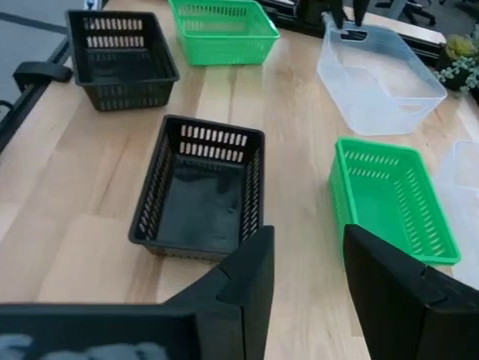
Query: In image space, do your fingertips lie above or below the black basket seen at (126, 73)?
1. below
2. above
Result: 1.
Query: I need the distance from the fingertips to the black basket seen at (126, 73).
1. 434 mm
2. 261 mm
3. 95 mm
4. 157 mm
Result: 1.
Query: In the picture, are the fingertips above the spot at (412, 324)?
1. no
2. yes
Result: 2.
